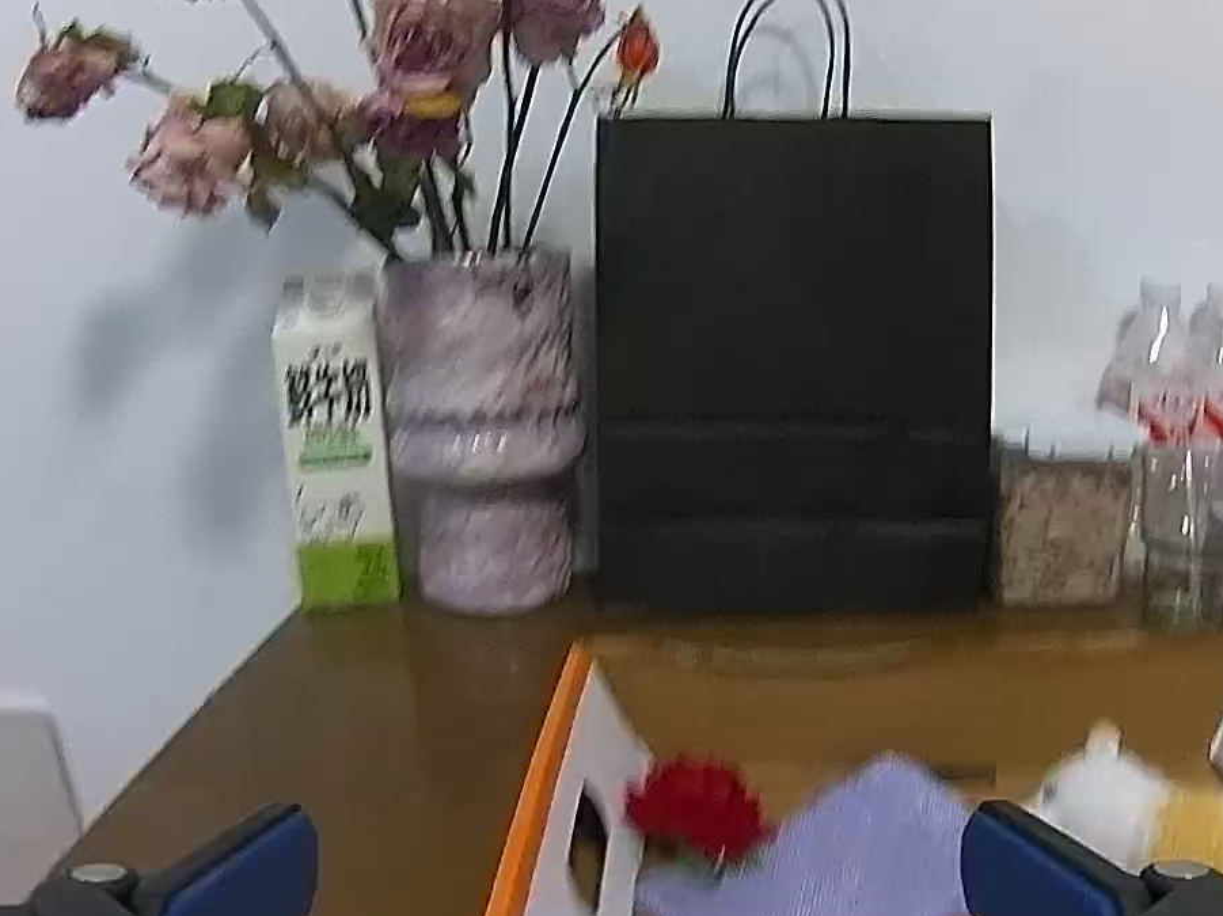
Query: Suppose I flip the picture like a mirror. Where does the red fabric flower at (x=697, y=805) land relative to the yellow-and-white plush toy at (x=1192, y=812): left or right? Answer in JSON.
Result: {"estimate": "right"}
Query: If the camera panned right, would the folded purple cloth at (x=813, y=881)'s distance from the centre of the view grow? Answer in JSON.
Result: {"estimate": "no"}
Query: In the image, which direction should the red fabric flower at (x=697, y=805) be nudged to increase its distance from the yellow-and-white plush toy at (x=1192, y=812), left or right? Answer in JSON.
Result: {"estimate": "left"}
